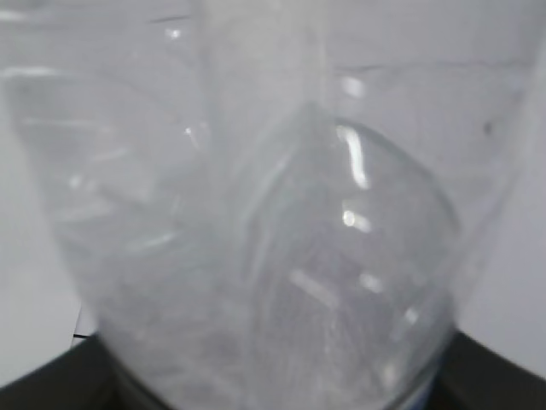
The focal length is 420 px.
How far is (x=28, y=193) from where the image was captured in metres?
0.452

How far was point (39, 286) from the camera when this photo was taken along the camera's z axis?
455 millimetres
